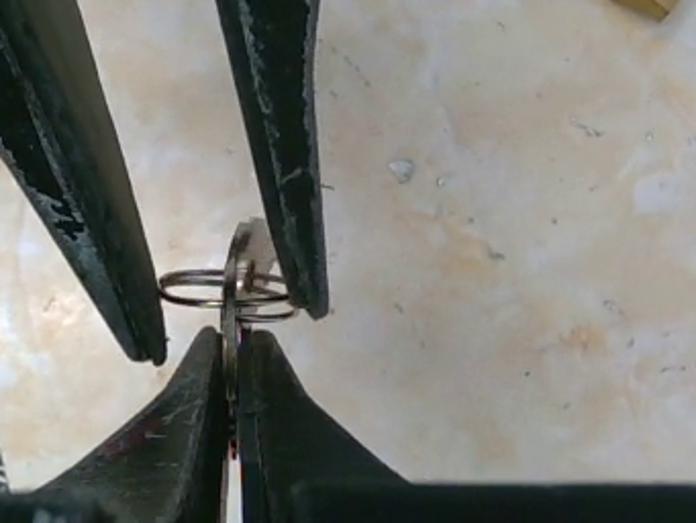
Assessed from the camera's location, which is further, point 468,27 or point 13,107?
point 468,27

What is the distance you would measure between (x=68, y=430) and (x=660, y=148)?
227mm

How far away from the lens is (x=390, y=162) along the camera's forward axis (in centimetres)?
28.1

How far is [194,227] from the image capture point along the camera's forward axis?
0.279 meters

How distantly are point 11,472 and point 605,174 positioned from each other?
0.231 metres

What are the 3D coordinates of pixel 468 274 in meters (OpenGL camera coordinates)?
(0.041, -0.004, -0.280)

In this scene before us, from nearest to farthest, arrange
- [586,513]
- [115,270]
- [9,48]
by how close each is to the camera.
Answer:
[586,513] → [9,48] → [115,270]

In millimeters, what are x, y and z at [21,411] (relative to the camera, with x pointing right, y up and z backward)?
(-115, -53, -273)

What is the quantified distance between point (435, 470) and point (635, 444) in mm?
67

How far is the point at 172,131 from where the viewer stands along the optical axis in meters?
0.280

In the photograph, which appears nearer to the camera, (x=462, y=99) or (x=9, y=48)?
(x=9, y=48)

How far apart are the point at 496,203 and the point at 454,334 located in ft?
0.155

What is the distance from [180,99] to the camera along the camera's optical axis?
0.922 feet

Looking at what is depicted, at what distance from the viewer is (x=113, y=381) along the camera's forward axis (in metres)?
0.276

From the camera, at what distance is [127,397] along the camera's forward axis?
0.905 feet

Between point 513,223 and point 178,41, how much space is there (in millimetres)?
134

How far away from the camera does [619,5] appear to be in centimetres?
28.5

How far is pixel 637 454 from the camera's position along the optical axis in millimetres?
279

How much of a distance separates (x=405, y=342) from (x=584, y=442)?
0.223 feet

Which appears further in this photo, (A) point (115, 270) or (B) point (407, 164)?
(B) point (407, 164)

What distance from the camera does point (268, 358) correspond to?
12.5cm

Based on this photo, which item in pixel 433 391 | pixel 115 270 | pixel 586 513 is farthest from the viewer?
pixel 433 391

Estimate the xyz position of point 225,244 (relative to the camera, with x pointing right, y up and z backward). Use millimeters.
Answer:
(-43, 6, -278)
